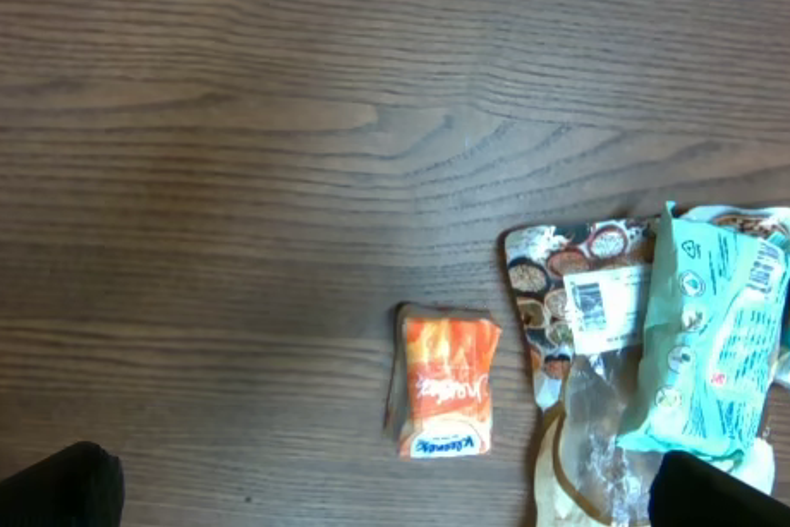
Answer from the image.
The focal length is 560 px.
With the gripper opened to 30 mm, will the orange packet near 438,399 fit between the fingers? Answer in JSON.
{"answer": false}
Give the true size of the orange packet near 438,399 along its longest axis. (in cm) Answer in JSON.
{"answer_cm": 7.5}
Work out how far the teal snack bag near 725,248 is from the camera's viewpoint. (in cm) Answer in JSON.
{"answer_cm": 26.4}
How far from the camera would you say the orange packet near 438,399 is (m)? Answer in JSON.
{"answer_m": 0.275}
